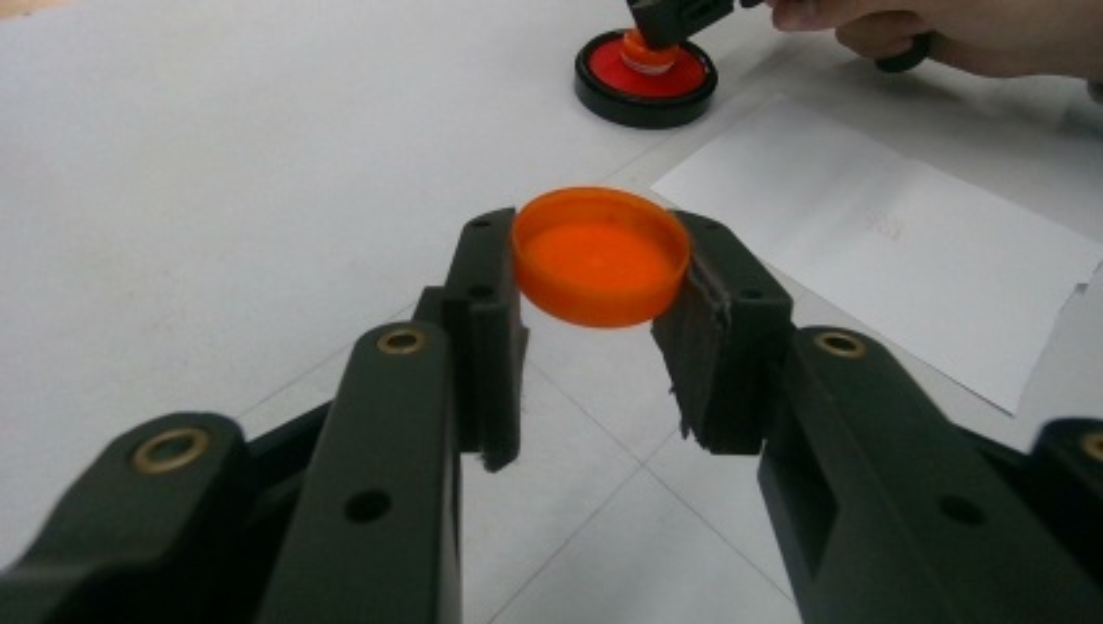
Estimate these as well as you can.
Prompt: The orange cap: how wide? Report lengths in inches.
Response: 1.2 inches

Prompt: Say the depth of the orange cap. Report lengths in inches.
Response: 4.2 inches

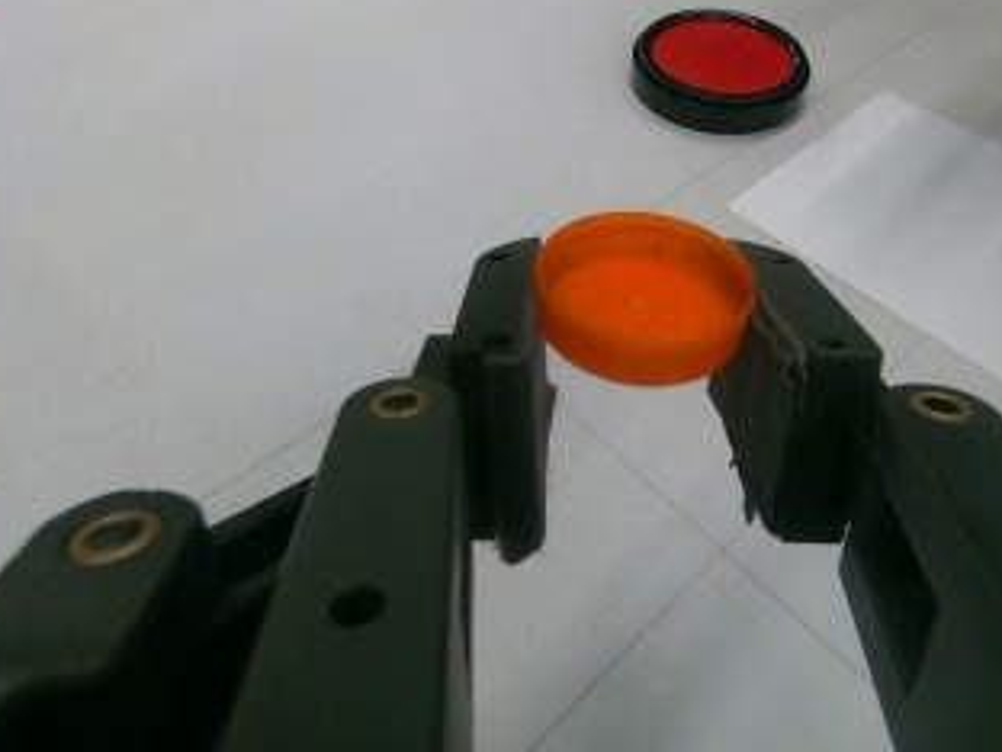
Prompt: Say the depth of the orange cap. Report lengths in inches.
Response: 4.2 inches

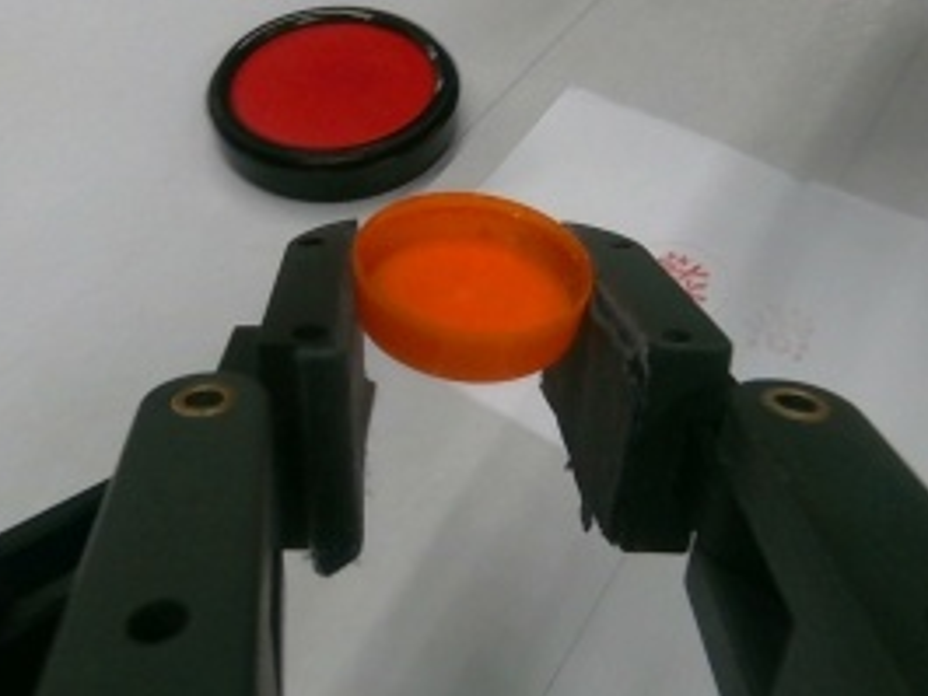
Prompt: Say the depth of the cap. Report lengths in inches.
Response: 2.9 inches

